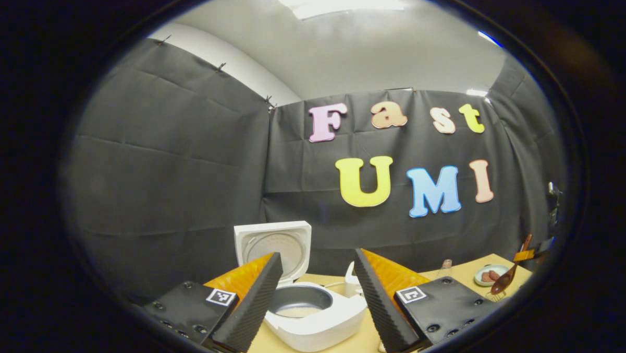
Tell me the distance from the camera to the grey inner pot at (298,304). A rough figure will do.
From the lens, the grey inner pot at (298,304) is about 42 cm away.
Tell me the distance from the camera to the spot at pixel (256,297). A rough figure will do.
From the lens, the spot at pixel (256,297) is about 8 cm away.
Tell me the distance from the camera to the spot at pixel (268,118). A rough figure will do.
From the lens, the spot at pixel (268,118) is about 136 cm away.
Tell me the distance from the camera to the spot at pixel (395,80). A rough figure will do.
From the lens, the spot at pixel (395,80) is about 228 cm away.
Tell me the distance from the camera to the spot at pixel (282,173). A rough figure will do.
From the lens, the spot at pixel (282,173) is about 117 cm away.
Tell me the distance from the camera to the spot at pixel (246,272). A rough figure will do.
From the lens, the spot at pixel (246,272) is about 10 cm away.
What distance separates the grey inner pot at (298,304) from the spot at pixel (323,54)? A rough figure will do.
The grey inner pot at (298,304) and the spot at pixel (323,54) are 324 cm apart.
